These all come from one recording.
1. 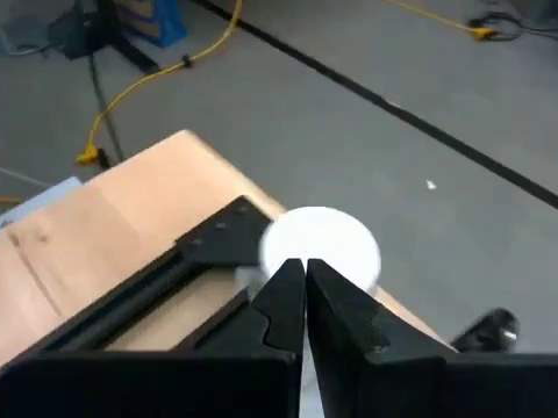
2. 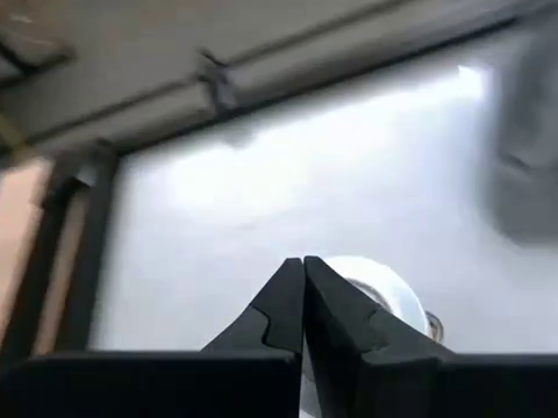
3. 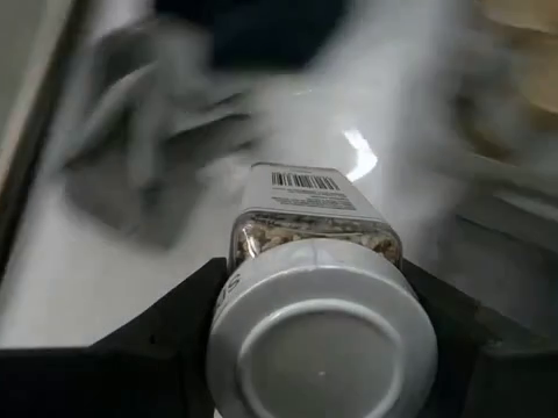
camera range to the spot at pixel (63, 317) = 1.1ft
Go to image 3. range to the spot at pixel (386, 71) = 1.2ft
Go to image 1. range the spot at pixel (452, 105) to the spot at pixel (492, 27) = 2.4ft
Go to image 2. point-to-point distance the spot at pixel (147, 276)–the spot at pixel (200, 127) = 0.4ft
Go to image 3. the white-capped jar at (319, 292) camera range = 0.2ft
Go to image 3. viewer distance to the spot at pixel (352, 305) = 0.2ft
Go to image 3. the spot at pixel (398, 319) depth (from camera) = 0.2ft
